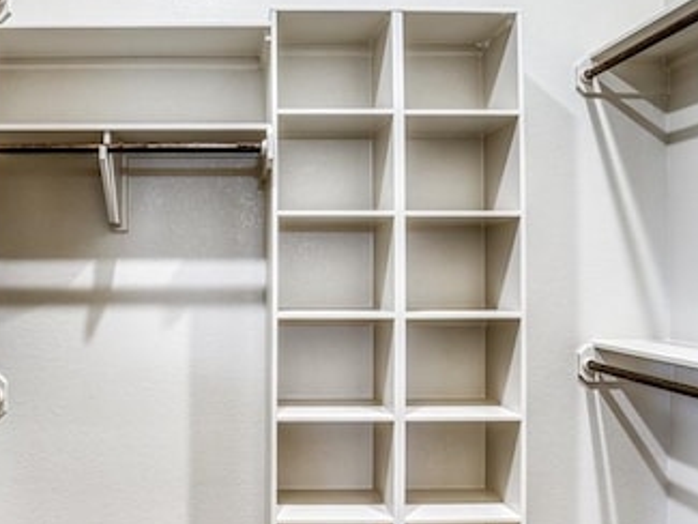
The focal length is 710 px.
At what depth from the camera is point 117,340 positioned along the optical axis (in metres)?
2.29

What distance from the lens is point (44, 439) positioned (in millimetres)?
2237

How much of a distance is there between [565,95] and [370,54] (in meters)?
0.69

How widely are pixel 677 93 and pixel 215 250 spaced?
1619 mm

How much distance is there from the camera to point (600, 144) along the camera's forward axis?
263 cm

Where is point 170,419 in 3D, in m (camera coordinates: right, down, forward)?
(-0.61, 0.54, 2.32)

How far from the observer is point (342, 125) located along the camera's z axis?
2.29 meters

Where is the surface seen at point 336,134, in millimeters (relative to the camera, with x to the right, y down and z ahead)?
(-54, -422, 2401)

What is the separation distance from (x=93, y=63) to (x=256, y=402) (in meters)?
1.27

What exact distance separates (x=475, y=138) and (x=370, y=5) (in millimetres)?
579

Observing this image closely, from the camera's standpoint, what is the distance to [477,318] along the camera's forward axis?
2.20m

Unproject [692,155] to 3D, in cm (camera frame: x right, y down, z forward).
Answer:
(108, -34, 253)

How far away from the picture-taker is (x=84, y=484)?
2.25 meters

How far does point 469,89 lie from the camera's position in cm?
255

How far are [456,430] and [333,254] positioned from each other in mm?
728

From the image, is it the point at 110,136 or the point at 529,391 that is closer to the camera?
the point at 110,136

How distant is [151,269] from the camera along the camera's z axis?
7.60 ft

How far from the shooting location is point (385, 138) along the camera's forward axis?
2309mm

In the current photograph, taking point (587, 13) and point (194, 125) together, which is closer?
point (194, 125)

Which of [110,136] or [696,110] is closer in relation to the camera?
[110,136]

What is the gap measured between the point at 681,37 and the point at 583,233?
0.65m
